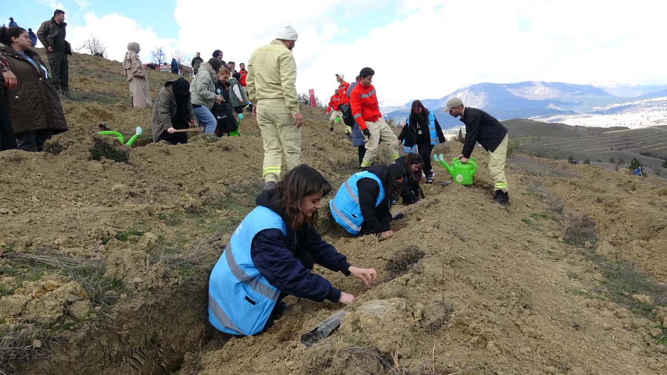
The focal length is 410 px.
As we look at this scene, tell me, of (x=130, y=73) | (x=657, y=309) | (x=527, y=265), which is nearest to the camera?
(x=657, y=309)

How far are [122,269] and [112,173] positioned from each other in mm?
2617

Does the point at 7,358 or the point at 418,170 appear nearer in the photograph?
the point at 7,358

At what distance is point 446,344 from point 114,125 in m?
8.34

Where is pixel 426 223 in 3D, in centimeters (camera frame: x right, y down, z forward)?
(106, 41, 470)

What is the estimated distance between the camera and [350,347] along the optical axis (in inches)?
81.5

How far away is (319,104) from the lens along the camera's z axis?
29.9 metres

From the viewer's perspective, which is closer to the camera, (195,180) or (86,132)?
(195,180)

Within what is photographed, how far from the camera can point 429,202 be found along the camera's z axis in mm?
5719

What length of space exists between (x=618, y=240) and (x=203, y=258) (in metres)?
4.95

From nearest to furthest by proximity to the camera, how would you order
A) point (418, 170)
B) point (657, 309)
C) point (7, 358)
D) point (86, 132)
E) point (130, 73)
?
point (7, 358) < point (657, 309) < point (418, 170) < point (86, 132) < point (130, 73)

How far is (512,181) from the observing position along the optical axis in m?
8.73

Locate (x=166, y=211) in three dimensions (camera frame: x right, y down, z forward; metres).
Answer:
(-1.77, 0.26, 4.37)

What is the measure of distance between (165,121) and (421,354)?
18.5 feet

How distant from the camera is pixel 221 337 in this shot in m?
3.19

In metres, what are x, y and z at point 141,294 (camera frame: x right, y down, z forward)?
(-1.34, 0.74, 2.88)

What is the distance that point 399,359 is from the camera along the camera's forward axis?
204 centimetres

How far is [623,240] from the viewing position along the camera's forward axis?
16.9ft

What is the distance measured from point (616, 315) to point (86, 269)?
398cm

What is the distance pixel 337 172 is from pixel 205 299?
5268 mm

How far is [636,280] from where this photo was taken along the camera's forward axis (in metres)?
3.95

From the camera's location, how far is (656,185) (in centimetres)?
869

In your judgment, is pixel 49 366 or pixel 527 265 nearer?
pixel 49 366
